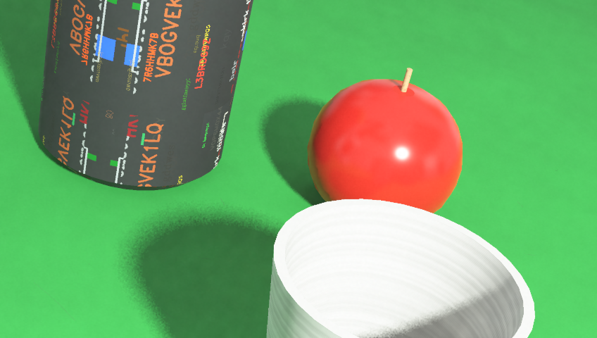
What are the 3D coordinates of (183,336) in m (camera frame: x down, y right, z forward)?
(0.059, -0.040, 0.355)

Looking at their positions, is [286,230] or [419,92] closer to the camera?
[286,230]

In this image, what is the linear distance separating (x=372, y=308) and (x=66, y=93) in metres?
0.17

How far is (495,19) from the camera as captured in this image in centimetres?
70.9

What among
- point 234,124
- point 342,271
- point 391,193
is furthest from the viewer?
point 234,124

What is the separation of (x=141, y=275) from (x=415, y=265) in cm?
12.0

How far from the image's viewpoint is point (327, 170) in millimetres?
416

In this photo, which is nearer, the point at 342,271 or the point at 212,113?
the point at 342,271

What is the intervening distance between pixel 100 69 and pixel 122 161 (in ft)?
0.13

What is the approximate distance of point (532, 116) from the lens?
580 millimetres

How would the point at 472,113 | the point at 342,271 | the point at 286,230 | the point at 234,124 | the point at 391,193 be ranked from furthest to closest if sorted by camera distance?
1. the point at 472,113
2. the point at 234,124
3. the point at 391,193
4. the point at 342,271
5. the point at 286,230

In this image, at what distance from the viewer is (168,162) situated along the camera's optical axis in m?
0.42

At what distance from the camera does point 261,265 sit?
0.40m

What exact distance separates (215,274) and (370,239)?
0.10 metres

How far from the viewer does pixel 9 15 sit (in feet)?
1.79

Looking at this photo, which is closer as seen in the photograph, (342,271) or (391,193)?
(342,271)

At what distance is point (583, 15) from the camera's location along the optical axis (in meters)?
0.76

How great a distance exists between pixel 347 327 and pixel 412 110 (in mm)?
125

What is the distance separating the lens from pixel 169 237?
40.3 cm

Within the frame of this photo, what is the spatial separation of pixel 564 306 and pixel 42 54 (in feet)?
0.93

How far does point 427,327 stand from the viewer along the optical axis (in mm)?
308

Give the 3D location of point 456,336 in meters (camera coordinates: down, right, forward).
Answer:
(0.050, 0.047, 0.300)

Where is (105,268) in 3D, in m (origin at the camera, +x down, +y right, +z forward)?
(0.037, -0.072, 0.377)
